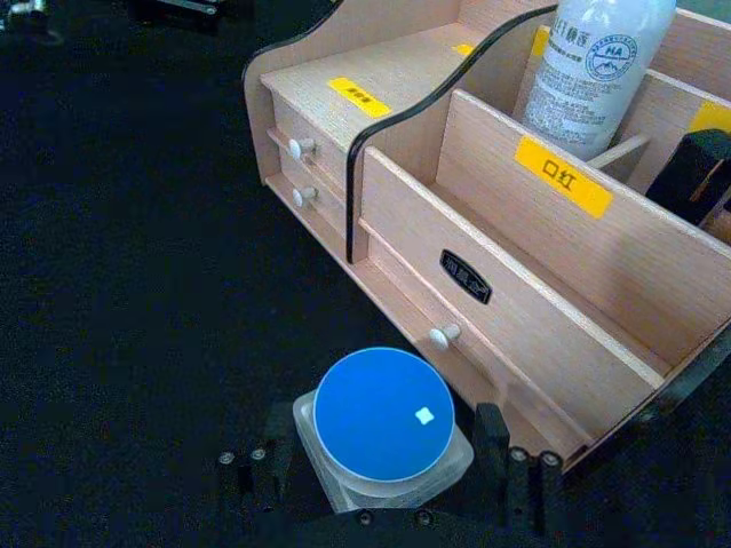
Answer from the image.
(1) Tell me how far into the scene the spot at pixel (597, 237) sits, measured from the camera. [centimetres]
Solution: 20.0
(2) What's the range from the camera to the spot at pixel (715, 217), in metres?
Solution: 0.179
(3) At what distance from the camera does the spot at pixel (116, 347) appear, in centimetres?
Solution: 24.9
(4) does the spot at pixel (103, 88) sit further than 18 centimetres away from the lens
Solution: yes
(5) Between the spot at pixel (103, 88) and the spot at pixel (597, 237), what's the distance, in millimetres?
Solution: 457
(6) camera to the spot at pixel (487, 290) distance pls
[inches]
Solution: 7.4
